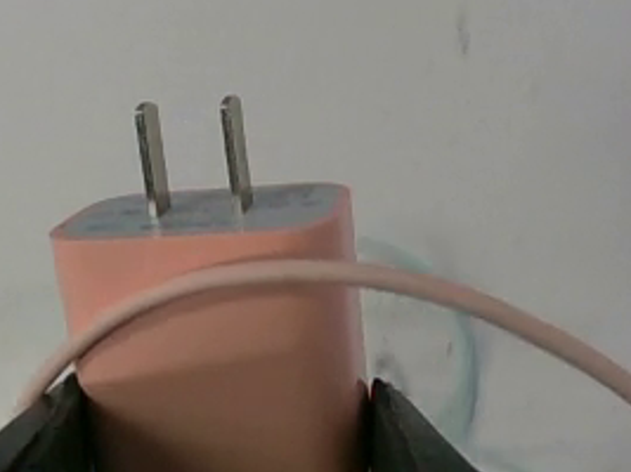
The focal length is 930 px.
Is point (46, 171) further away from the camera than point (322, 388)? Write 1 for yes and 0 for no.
1
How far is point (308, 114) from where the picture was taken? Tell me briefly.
In camera coordinates, point (308, 114) has a depth of 50.2 cm.
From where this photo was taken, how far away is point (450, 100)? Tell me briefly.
The z-distance from the camera to point (450, 100) is 48.8 cm.
